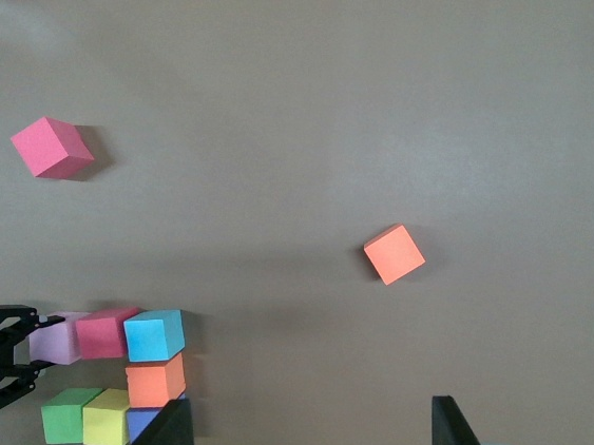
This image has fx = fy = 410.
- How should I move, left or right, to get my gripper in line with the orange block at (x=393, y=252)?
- Right
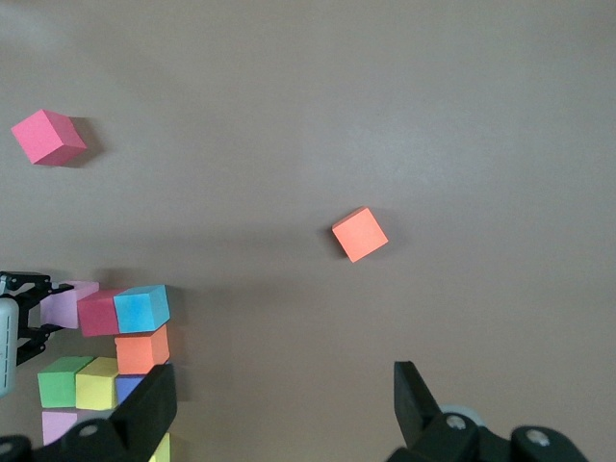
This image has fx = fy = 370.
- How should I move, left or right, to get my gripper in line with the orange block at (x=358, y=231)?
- Right
